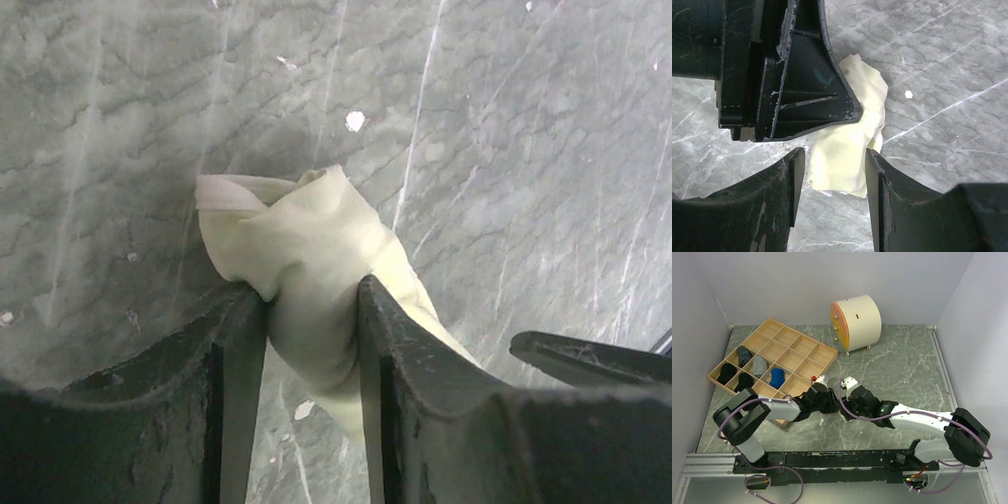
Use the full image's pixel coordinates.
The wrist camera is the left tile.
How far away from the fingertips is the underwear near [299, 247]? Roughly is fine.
around 3 cm
